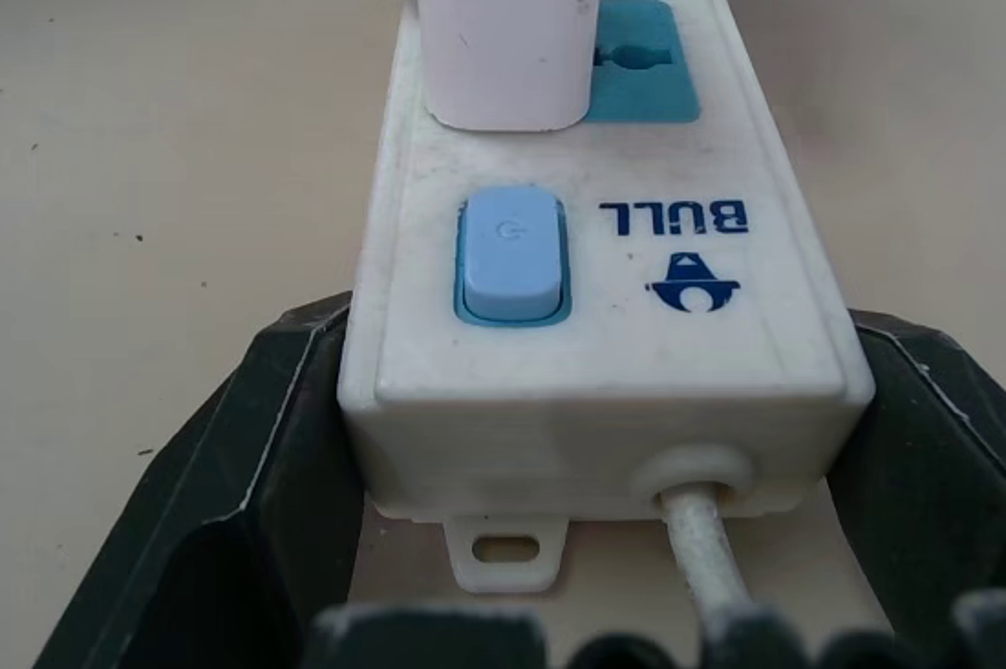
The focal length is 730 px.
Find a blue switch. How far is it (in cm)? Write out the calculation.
Pixel: (511, 253)
Endpoints: (458, 254), (566, 254)
Apparent size = 566 − 458 = 108 px
Actual size ≈ 1.2 cm
Distance = focal length × actual size ÷ apparent size = 730 × 1.2 ÷ 108 = 8.1 cm
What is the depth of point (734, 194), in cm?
8.8
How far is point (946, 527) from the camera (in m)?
0.065
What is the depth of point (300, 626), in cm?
6.3
